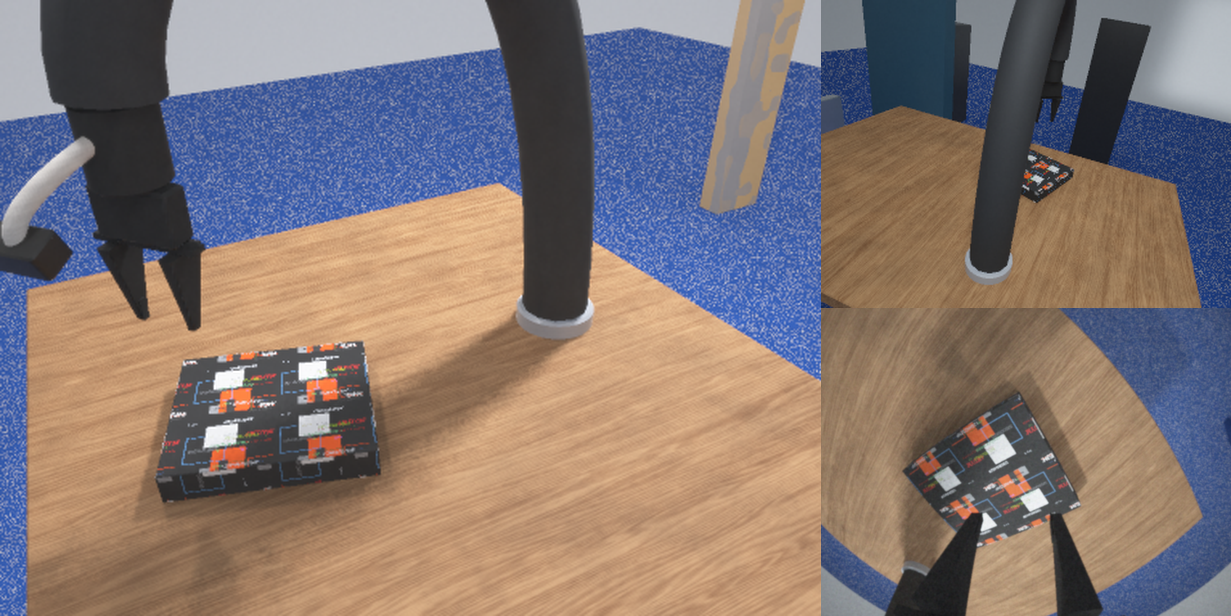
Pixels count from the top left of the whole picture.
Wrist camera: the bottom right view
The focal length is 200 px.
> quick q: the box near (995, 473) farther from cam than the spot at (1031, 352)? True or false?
true
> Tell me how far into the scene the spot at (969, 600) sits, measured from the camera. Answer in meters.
0.468 m or so.
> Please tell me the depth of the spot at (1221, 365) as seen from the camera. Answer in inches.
About 32.1 in from the camera.
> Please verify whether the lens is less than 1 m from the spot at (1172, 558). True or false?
false
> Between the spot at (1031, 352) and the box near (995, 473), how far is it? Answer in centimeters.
About 15.3 cm, straight-line.
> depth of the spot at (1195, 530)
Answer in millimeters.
It's 1476 mm away.
